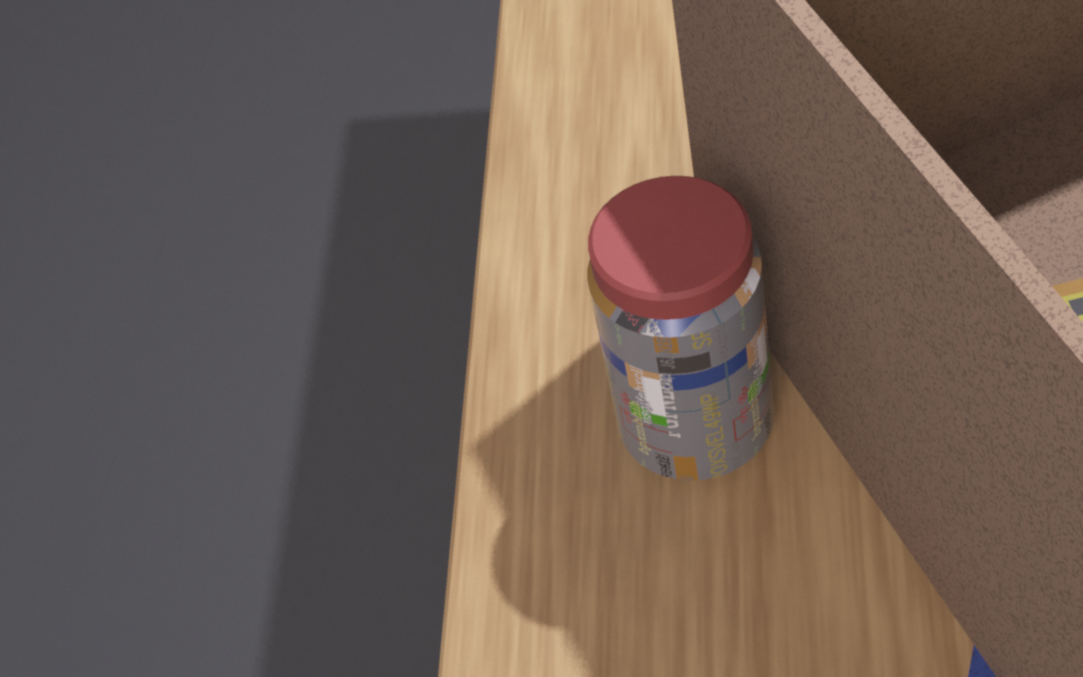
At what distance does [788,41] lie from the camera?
22.30 inches

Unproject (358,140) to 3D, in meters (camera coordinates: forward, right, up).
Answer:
(1.965, -0.207, 0.224)

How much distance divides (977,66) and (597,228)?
0.22 m

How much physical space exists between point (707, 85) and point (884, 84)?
11.0 cm

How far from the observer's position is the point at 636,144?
32.91 inches

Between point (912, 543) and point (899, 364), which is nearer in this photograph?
point (899, 364)

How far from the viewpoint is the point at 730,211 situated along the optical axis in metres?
0.64

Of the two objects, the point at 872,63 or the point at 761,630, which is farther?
the point at 872,63

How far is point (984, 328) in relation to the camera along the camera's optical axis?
51.3cm

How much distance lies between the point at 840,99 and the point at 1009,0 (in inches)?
9.10

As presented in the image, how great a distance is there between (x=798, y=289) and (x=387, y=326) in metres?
1.15

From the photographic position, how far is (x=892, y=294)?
0.57 m

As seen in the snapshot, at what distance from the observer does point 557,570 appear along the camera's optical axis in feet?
2.30

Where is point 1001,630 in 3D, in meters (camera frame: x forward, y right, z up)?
(0.616, 0.163, -0.103)

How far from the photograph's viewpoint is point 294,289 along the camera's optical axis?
184.3 cm

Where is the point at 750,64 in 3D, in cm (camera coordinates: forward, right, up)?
(61.3, 7.3, 9.6)

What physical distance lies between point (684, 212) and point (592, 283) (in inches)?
1.72

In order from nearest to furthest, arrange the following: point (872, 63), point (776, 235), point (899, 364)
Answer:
point (899, 364) → point (776, 235) → point (872, 63)

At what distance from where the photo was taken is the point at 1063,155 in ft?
2.58

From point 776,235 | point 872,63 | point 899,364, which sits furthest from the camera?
point 872,63

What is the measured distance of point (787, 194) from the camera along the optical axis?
0.64 meters

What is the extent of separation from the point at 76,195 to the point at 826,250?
1506mm

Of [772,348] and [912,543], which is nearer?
[912,543]
